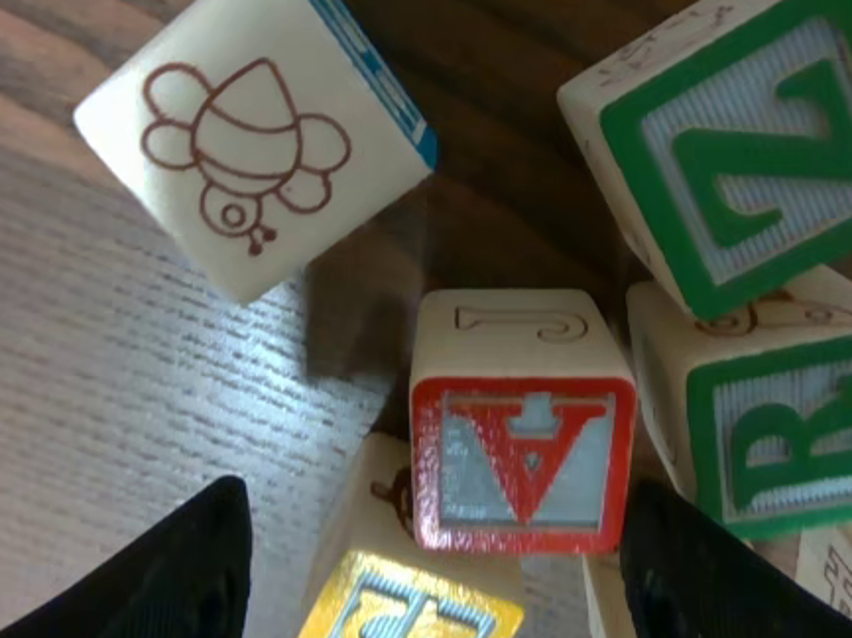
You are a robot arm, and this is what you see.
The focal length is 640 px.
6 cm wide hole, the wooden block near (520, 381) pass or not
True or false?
True

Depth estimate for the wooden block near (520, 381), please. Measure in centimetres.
8.1 cm

